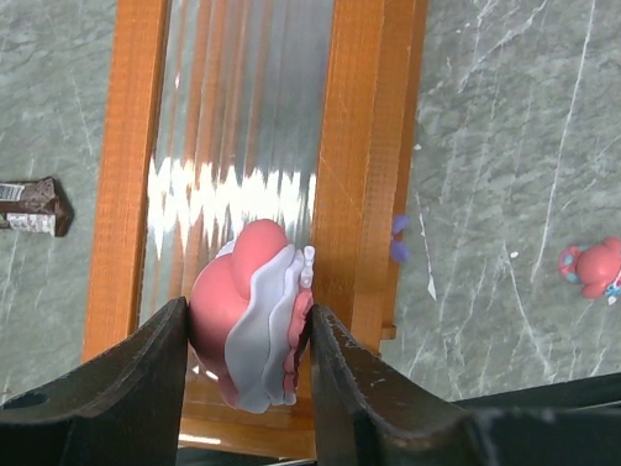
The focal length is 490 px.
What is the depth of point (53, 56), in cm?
48.3
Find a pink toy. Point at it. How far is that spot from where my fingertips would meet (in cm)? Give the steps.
Where the fingertips would meet: pixel (253, 311), depth ≈ 14.9 cm
Pink toy: pixel (251, 300), depth ≈ 12.9 cm
Ahead = object depth - fingertip depth = 12.9 - 14.9 = -2.0 cm
Right of the fingertips ≈ 0.0 cm
Down from the fingertips ≈ -0.5 cm
Total distance = √(ahead² + right² + down²) = √((-2.0)² + 0.0² + (-0.5)²) = 2.1 cm
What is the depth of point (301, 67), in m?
0.195
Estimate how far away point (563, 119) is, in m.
0.473
